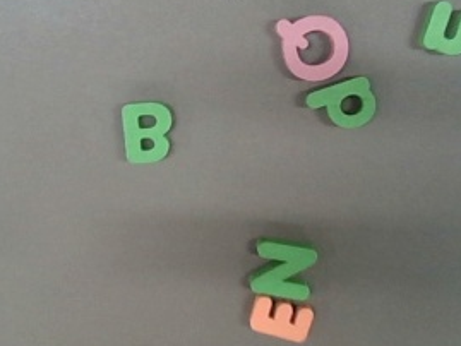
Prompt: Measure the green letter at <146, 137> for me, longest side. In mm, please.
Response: About 31mm, I think.

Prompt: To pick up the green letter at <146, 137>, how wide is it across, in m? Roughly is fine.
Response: Somewhere near 0.02m.

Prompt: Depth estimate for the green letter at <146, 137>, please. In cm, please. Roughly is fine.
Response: 35cm.

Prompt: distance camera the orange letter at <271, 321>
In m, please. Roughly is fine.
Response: The camera is 0.36m from the orange letter at <271, 321>.

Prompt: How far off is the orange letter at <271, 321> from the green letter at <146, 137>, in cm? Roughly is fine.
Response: That's roughly 12cm.

